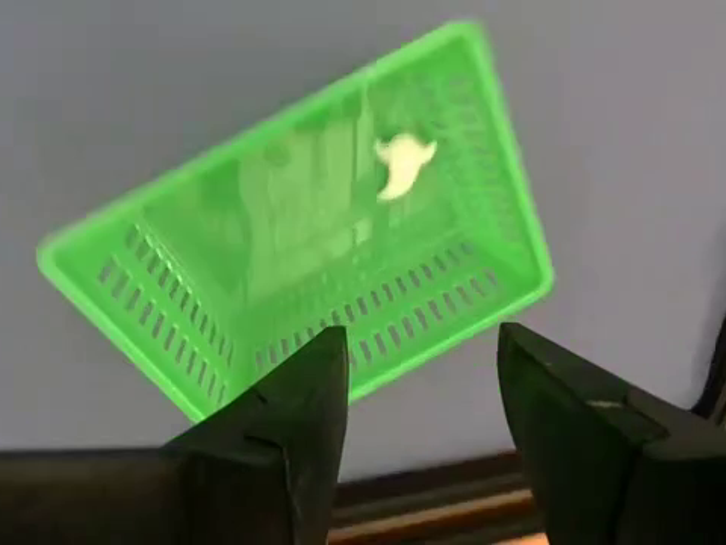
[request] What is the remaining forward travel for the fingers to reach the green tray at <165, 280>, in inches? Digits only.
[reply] 3.6
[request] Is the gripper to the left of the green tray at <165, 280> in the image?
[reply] no
